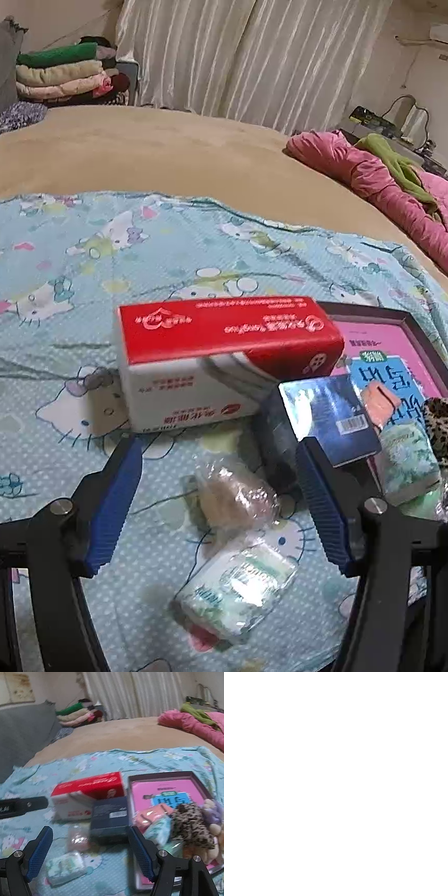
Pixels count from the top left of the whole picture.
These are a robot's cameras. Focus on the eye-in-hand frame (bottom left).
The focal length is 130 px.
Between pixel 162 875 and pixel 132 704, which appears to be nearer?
pixel 162 875

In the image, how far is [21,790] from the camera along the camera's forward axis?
48.9 centimetres

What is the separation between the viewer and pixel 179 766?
44.6cm

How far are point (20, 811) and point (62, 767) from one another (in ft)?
1.80

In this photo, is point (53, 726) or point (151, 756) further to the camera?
point (53, 726)

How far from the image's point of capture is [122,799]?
254mm

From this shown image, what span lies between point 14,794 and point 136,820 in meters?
0.54

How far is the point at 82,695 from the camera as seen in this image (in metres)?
2.23

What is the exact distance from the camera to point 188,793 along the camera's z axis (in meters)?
0.32

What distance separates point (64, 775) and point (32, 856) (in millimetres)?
504

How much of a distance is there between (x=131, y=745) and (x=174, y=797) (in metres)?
0.46

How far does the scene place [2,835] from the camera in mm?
265

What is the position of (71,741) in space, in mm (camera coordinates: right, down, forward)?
(-332, -372, 1007)

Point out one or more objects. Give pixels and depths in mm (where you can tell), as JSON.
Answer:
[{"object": "small plush toy", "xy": [219, 828]}, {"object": "dark blue box", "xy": [110, 818], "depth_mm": 224}, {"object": "orange pouch", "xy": [151, 816], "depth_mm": 256}, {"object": "shallow dark-rimmed tray", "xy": [161, 775], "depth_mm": 375}]

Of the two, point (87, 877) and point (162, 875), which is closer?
point (162, 875)

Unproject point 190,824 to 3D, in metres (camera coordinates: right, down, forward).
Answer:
(0.128, 0.060, 0.165)

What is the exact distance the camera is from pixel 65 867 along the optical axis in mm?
181

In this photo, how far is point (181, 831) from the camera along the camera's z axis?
0.18m
